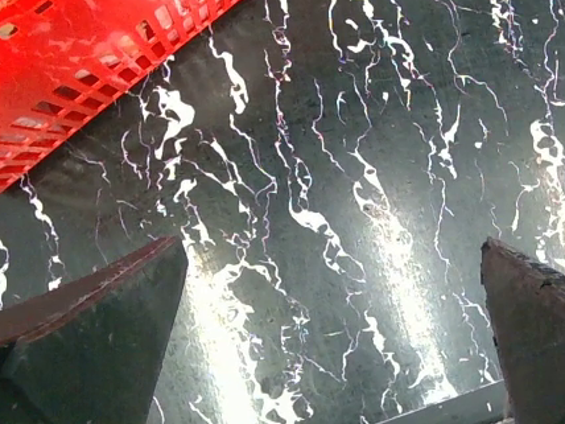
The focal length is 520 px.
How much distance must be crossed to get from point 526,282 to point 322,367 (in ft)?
1.096

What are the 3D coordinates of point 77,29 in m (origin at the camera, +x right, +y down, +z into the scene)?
(-0.104, -0.093, 0.268)

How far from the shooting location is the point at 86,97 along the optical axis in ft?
1.180

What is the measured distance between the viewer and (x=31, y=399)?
0.081 m

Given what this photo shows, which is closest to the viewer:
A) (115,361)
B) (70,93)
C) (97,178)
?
(115,361)

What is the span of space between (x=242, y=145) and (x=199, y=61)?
0.078 metres

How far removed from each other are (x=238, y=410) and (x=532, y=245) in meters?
0.280

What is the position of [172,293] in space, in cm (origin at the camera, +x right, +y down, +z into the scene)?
(-2.9, 2.2, 14.4)

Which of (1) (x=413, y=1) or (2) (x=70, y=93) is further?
(1) (x=413, y=1)

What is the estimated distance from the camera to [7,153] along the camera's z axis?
1.158 ft

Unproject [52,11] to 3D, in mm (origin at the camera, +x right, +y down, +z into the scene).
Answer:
(-104, -91, 237)

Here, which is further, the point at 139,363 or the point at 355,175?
the point at 355,175

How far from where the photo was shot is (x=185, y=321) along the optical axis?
0.423 m

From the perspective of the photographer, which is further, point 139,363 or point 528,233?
point 528,233

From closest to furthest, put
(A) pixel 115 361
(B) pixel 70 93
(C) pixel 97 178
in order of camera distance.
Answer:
1. (A) pixel 115 361
2. (B) pixel 70 93
3. (C) pixel 97 178

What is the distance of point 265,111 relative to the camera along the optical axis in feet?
1.395

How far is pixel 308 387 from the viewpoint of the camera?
0.424 meters

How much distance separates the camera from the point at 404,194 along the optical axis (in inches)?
16.75

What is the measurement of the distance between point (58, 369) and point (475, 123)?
407 mm

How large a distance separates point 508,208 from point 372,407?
7.95 inches

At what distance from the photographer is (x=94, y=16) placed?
26.8cm

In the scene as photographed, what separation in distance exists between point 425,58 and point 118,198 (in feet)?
0.920

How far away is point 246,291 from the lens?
424 mm
